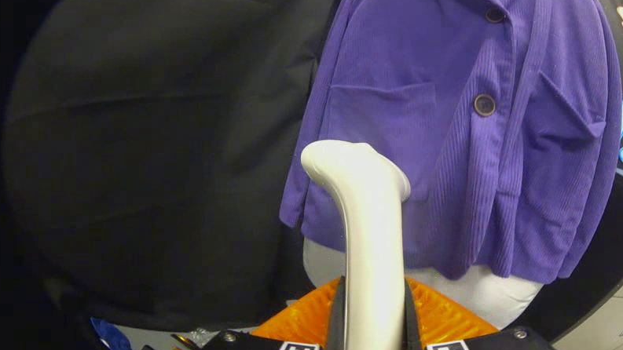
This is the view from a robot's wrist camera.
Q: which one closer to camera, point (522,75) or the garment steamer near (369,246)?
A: The garment steamer near (369,246)
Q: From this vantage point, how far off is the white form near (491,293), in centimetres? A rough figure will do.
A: Roughly 20 centimetres
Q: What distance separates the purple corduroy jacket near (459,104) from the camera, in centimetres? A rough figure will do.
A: Roughly 20 centimetres
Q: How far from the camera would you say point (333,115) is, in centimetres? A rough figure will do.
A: Roughly 29 centimetres
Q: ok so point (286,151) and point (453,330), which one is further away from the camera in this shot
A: Point (286,151)
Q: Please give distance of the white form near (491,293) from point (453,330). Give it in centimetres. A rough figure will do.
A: Roughly 20 centimetres
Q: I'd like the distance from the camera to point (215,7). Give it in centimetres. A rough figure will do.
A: Roughly 56 centimetres
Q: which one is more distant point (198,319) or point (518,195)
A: Point (198,319)
